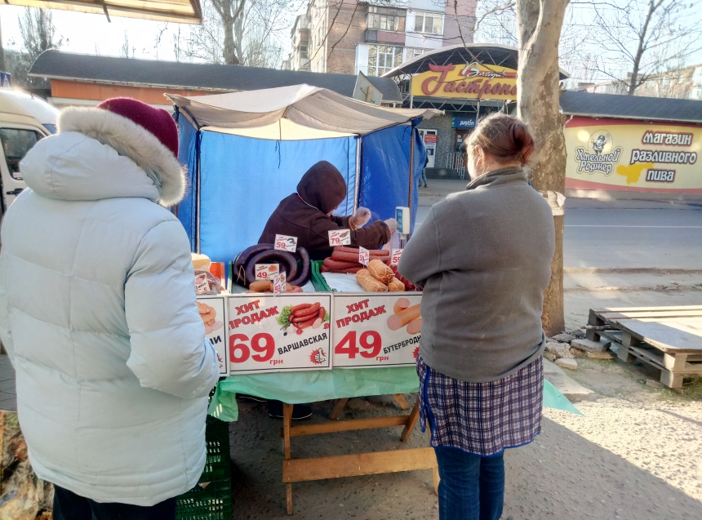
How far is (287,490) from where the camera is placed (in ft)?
8.27

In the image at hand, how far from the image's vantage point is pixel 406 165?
16.1 feet

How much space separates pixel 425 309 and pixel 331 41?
34976 millimetres

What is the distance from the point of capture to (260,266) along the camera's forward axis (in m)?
2.78

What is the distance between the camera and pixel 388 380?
2.54 meters

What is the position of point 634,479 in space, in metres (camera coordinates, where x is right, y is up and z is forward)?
(1.80, -1.39, 2.92)

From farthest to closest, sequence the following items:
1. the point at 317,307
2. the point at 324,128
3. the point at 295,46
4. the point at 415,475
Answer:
the point at 295,46, the point at 324,128, the point at 415,475, the point at 317,307

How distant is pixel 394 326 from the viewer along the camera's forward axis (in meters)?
2.48

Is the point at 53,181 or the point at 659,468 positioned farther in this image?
the point at 659,468

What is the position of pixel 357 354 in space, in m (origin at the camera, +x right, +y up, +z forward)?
(0.04, -0.51, 2.47)

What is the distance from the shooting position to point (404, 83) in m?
19.9

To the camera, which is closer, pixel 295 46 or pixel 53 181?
pixel 53 181

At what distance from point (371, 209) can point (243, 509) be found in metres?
3.52

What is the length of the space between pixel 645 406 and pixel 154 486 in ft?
13.0

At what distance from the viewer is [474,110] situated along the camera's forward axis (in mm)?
22234

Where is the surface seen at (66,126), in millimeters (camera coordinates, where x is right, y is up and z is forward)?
(-810, 379, 1312)

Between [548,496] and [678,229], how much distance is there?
1273cm

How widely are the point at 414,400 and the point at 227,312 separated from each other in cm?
215

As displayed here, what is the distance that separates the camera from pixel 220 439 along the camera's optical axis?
2.35 metres

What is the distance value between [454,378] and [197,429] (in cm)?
95

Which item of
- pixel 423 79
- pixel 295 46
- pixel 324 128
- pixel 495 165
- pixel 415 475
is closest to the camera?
pixel 495 165

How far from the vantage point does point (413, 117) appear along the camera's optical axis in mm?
3695

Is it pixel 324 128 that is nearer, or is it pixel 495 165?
pixel 495 165
